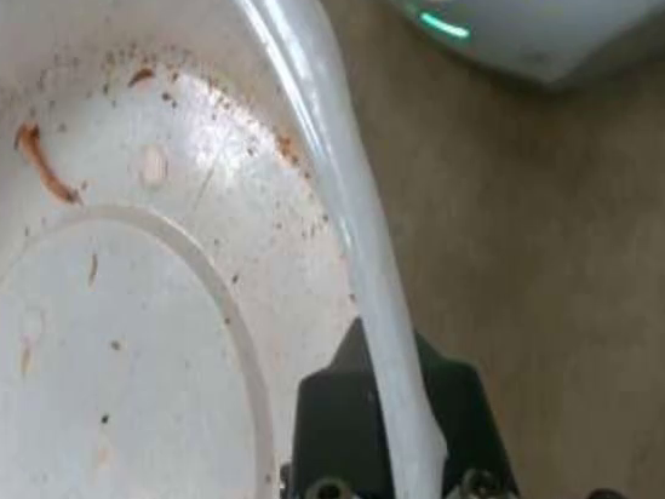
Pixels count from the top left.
depth at the point at (565, 409)	83.5 cm
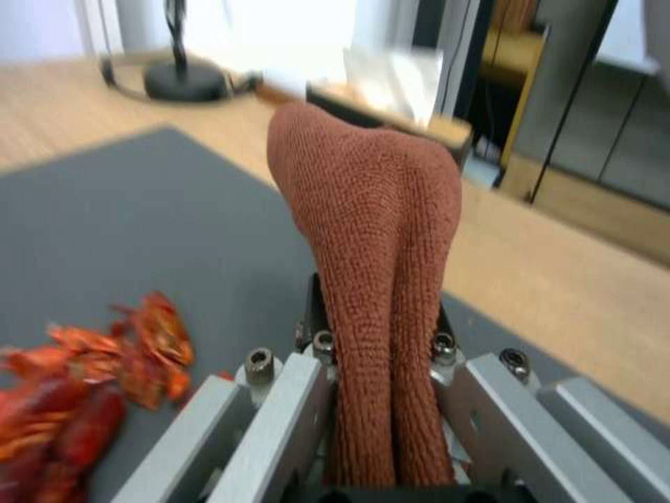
depth at the point at (604, 272)	43.8 cm
